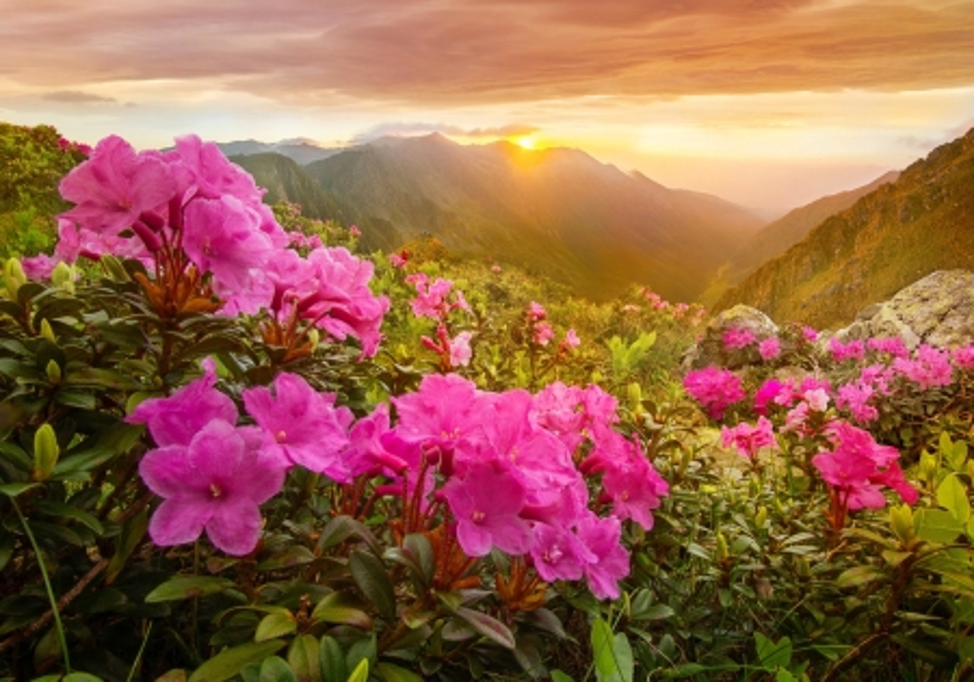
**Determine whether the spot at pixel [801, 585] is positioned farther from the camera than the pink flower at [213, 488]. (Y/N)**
Y

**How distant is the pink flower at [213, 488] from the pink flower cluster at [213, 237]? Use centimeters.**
8.6 cm

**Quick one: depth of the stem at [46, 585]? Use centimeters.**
32.2 cm

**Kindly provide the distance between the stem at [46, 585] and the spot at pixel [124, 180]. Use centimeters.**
13.6 cm

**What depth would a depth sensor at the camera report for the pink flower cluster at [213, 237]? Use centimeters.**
31.9 cm

